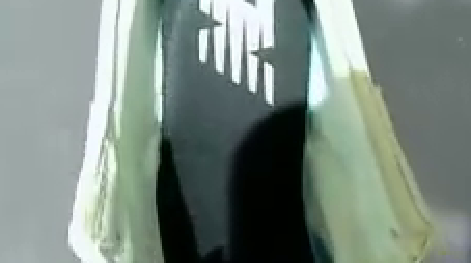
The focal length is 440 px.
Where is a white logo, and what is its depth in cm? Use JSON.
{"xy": [241, 5], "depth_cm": 16.7}
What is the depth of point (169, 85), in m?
0.18
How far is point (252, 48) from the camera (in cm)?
16.8
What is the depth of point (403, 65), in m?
0.20
